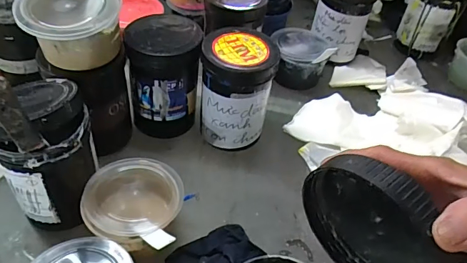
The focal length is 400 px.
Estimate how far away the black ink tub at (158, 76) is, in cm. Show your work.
Endpoints: (162, 14), (162, 138)
Actual size ≈ 18.7 cm
Size in the image = 138 − 14 = 124 px
Distance from the camera = focal length × actual size ÷ size in the image = 400 × 18.7 ÷ 124 = 60.3 cm
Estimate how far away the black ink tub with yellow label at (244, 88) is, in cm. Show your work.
Endpoints: (240, 27), (237, 149)
Actual size ≈ 18.3 cm
Size in the image = √((240 − 237)² + (149 − 27)²) = 122 px
Distance from the camera = focal length × actual size ÷ size in the image = 400 × 18.3 ÷ 122 = 60.0 cm
